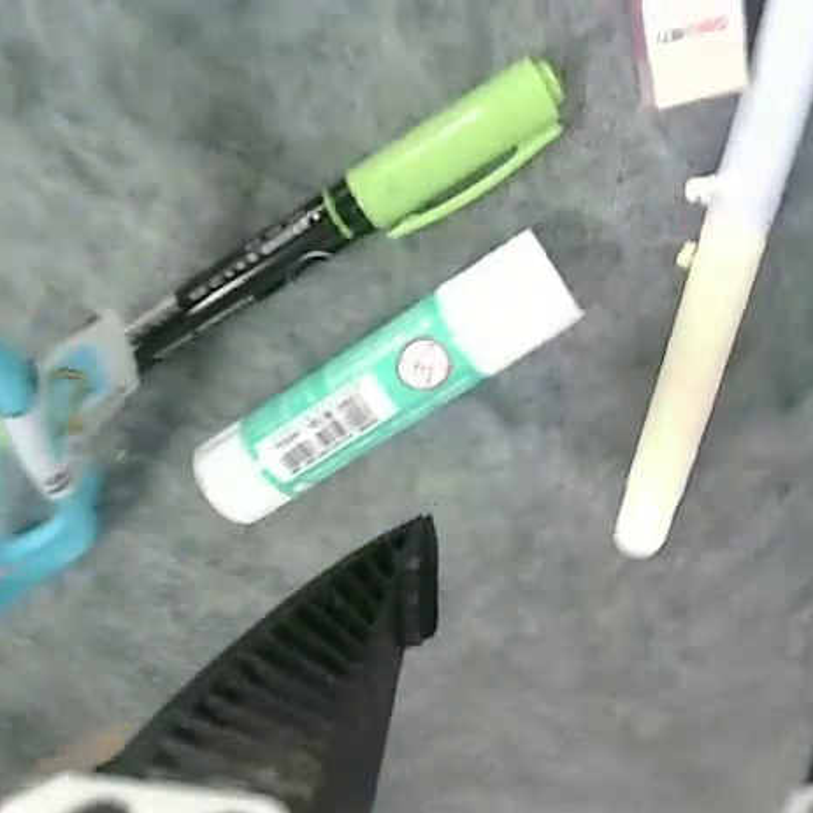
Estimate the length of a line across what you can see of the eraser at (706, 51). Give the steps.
Physical size ≈ 1.7 cm
Endpoints: (646, 55), (747, 49)
Size in pixels = sqrt((747 - 646)^2 + (55 - 49)^2) = 101 px
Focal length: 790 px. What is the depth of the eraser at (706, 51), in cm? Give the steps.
Distance from the camera = focal length * physical size / size in pixels = 790 * 1.7 / 101 = 13.3 cm
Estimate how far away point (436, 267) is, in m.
0.161
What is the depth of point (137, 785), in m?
0.074
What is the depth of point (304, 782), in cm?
8.0
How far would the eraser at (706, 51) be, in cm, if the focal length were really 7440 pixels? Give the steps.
Distance from the camera = focal length * physical size / size in pixels = 7440 * 1.7 / 101 = 125.2 cm
